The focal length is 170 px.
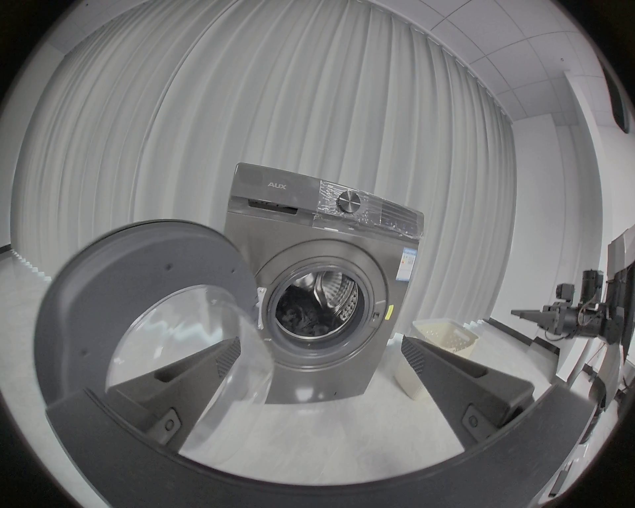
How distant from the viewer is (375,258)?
19.66 inches

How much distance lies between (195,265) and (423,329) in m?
1.047

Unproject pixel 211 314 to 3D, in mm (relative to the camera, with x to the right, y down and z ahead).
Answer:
(-154, 89, 220)

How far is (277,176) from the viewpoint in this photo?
0.390 meters

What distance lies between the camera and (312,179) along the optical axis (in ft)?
1.358

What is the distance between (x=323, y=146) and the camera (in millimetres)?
850

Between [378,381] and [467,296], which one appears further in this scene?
[467,296]

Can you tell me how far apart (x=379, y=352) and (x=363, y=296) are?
0.898 feet

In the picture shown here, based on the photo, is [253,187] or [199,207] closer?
[253,187]

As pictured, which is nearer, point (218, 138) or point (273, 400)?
point (273, 400)

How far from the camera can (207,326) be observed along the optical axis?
8.14 inches

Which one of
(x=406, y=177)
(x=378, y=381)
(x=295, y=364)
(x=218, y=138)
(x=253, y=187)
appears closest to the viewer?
(x=253, y=187)

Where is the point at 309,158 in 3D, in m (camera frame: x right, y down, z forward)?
(-0.036, -0.487, 0.808)

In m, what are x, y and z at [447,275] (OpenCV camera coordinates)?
(1.047, 0.171, 1.160)

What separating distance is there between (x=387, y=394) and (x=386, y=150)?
4.271 feet

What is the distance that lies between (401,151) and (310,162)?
0.580m

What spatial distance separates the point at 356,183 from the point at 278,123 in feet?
1.694

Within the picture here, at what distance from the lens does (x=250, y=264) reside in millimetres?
420

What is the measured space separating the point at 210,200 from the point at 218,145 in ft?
0.855

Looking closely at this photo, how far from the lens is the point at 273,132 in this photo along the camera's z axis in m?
0.722

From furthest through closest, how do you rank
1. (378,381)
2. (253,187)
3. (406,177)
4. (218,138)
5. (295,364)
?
(406,177)
(378,381)
(218,138)
(295,364)
(253,187)

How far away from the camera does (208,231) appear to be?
0.221 m

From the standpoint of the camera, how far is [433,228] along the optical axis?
104.9cm
